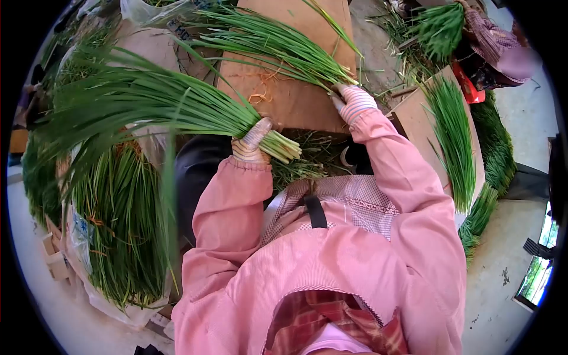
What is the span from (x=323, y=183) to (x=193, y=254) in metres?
0.434

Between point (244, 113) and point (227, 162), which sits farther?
point (227, 162)

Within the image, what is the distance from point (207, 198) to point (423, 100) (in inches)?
24.07

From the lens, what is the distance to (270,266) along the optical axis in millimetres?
230

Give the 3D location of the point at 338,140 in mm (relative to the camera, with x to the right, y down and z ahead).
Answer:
(238, -178, 788)

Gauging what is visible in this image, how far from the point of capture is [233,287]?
0.177 m

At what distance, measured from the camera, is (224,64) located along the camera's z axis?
0.358 meters

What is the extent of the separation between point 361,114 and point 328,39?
266mm

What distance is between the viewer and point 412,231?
217 mm

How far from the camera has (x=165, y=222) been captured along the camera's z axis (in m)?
0.344

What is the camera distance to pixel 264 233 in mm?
379

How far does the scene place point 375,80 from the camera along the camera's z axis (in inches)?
30.38

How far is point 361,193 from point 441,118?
0.370m

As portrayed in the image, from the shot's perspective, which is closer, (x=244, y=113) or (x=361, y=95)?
(x=244, y=113)

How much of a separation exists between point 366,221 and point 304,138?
0.480m

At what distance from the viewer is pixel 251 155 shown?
28.5 cm

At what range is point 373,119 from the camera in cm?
30.0

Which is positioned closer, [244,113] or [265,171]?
[244,113]

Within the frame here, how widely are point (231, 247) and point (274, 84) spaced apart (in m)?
0.359

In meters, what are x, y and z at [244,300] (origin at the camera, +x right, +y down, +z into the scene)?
(-0.048, 0.136, 0.169)

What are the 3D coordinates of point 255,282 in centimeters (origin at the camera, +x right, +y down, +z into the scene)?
(-3.9, 12.8, 20.0)
